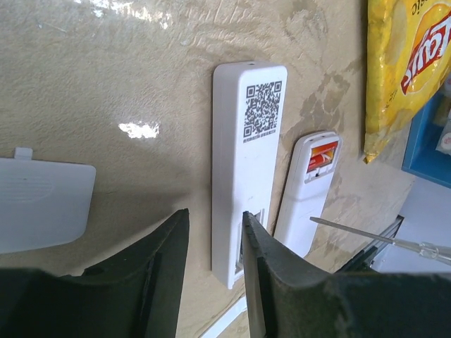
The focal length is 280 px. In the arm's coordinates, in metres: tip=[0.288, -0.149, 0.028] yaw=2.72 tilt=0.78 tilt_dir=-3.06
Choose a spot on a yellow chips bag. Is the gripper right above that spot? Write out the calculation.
Yellow chips bag: at (409, 31)
Spot straight below the gripper: (193, 200)
Offset right in the image ≈ 0.220 m
Offset up in the image ≈ 0.089 m
Image right, in the arm's axes = (cos(yaw), sin(yaw)) = (cos(2.72), sin(2.72)) = (-0.912, 0.409)
Image up, in the arm's axes = (-sin(yaw), cos(yaw)) = (-0.409, -0.912)
Move = offset right × image right + offset up × image up = 0.220 × (-0.912, 0.409) + 0.089 × (-0.409, -0.912) = (-0.237, 0.009) m
New position = tip + move = (0.288, -0.149) + (-0.237, 0.009) = (0.051, -0.140) m
Length of the move = √((-0.237)² + 0.009²) = 0.237 m
Lined up (within 0.02 m)? 0.237 ≥ 0.02, so no
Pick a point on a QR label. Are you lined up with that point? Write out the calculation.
QR label: at (262, 96)
Spot straight below the gripper: (193, 200)
Offset right in the image ≈ 0.029 m
Offset up in the image ≈ 0.061 m
Image right, in the arm's axes = (cos(yaw), sin(yaw)) = (cos(2.72), sin(2.72)) = (-0.912, 0.409)
Image up, in the arm's axes = (-sin(yaw), cos(yaw)) = (-0.409, -0.912)
Move = offset right × image right + offset up × image up = 0.029 × (-0.912, 0.409) + 0.061 × (-0.409, -0.912) = (-0.051, -0.044) m
New position = tip + move = (0.288, -0.149) + (-0.051, -0.044) = (0.237, -0.193) m
Length of the move = √((-0.051)² + (-0.044)²) = 0.067 m
Lined up (within 0.02 m)? 0.067 ≥ 0.02, so no
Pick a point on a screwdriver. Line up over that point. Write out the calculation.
Screwdriver: at (431, 251)
Spot straight below the gripper: (193, 200)
Offset right in the image ≈ 0.096 m
Offset up in the image ≈ -0.025 m
Image right, in the arm's axes = (cos(yaw), sin(yaw)) = (cos(2.72), sin(2.72)) = (-0.912, 0.409)
Image up, in the arm's axes = (-sin(yaw), cos(yaw)) = (-0.409, -0.912)
Move = offset right × image right + offset up × image up = 0.096 × (-0.912, 0.409) + (-0.025) × (-0.409, -0.912) = (-0.077, 0.062) m
New position = tip + move = (0.288, -0.149) + (-0.077, 0.062) = (0.211, -0.087) m
Length of the move = √((-0.077)² + 0.062²) = 0.099 m
Lined up before moving (within 0.02 m)? 0.099 ≥ 0.02, so no
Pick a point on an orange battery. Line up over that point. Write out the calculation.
Orange battery: at (325, 158)
Spot straight below the gripper: (193, 200)
Offset right in the image ≈ 0.123 m
Offset up in the image ≈ -0.006 m (as if seen from straight overhead; perspective puts the point's pixel above the landing spot)
Image right, in the arm's axes = (cos(yaw), sin(yaw)) = (cos(2.72), sin(2.72)) = (-0.912, 0.409)
Image up, in the arm's axes = (-sin(yaw), cos(yaw)) = (-0.409, -0.912)
Move = offset right × image right + offset up × image up = 0.123 × (-0.912, 0.409) + (-0.006) × (-0.409, -0.912) = (-0.110, 0.056) m
New position = tip + move = (0.288, -0.149) + (-0.110, 0.056) = (0.178, -0.093) m
Length of the move = √((-0.110)² + 0.056²) = 0.123 m
Lined up before moving (within 0.02 m)? 0.123 ≥ 0.02, so no
